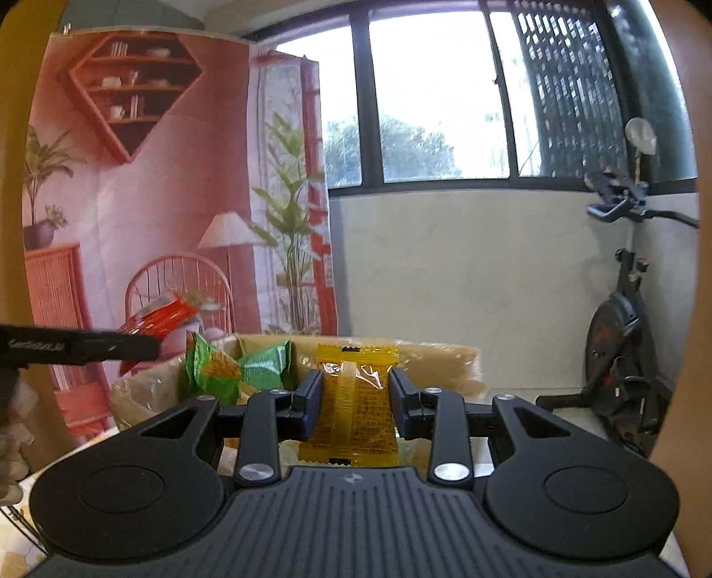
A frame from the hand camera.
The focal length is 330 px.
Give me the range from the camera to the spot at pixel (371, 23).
5.0 ft
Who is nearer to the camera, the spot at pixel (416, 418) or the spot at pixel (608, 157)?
The spot at pixel (416, 418)
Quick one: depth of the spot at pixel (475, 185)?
4.9 ft
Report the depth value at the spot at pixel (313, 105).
4.4 ft
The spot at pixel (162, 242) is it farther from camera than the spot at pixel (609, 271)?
Nope
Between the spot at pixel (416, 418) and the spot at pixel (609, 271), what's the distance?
5.5 ft
